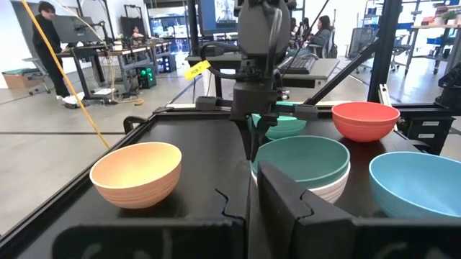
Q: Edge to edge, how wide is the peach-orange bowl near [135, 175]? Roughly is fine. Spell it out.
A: fourteen centimetres
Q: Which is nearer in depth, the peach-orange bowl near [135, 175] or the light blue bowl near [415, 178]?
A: the light blue bowl
